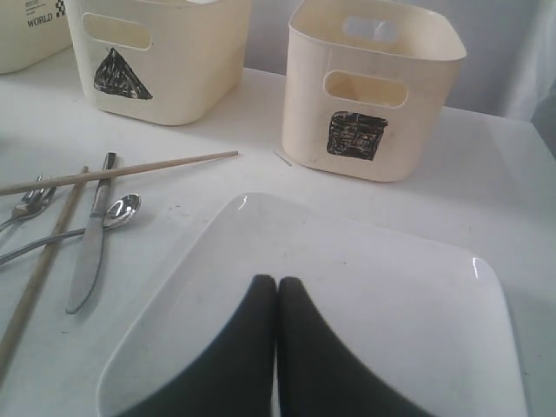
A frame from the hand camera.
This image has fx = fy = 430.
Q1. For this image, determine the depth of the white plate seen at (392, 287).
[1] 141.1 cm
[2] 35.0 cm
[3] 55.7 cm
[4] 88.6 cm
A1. 2

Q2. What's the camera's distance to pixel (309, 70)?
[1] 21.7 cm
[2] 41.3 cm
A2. 2

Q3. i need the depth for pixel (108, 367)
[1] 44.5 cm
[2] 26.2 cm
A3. 2

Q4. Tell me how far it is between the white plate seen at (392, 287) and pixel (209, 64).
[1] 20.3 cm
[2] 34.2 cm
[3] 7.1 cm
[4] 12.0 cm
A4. 2

